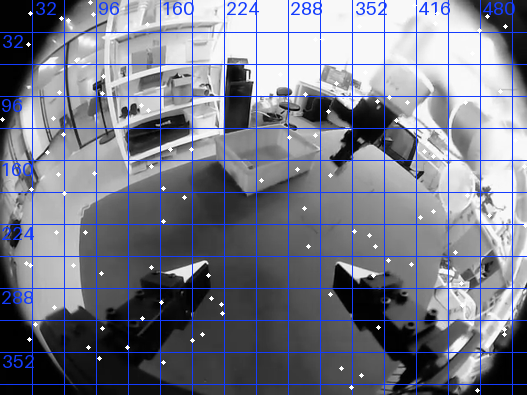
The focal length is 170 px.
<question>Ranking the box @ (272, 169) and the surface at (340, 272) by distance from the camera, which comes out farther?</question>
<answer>The box @ (272, 169).</answer>
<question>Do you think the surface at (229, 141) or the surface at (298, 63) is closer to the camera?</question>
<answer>The surface at (229, 141).</answer>
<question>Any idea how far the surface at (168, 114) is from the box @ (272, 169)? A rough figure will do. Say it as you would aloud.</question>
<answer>One thousand nine hundred two millimetres.</answer>
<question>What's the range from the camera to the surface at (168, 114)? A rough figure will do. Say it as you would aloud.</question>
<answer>One thousand five hundred thirty-four millimetres.</answer>
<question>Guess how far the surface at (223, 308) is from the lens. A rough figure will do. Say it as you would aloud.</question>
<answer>Two hundred twelve millimetres.</answer>
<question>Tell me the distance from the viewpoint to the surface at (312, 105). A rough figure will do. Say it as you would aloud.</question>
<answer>Two thousand five hundred sixty-six millimetres.</answer>
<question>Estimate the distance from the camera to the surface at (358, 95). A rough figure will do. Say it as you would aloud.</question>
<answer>Two thousand two hundred ninety-two millimetres.</answer>
